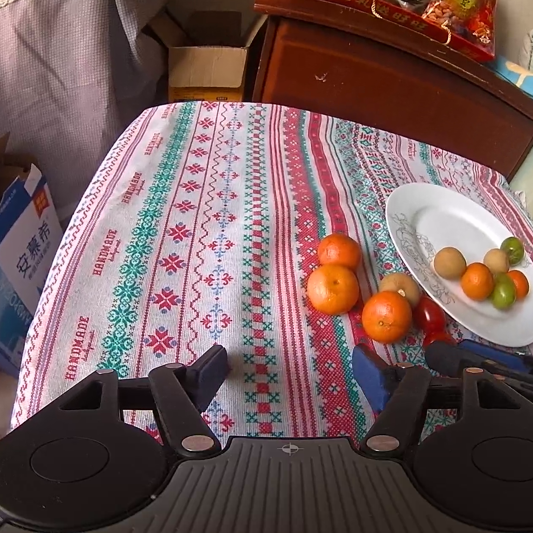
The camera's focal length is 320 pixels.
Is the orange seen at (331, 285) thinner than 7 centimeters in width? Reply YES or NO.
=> YES
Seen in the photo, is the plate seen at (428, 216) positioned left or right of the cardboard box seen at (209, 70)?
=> Right
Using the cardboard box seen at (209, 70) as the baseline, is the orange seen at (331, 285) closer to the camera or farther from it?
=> Closer
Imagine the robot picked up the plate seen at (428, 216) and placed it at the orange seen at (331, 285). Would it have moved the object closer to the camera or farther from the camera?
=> Closer
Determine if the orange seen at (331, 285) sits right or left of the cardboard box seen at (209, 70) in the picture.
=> Right
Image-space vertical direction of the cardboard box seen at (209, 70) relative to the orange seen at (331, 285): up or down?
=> Up
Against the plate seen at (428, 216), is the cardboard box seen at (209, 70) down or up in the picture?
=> Up
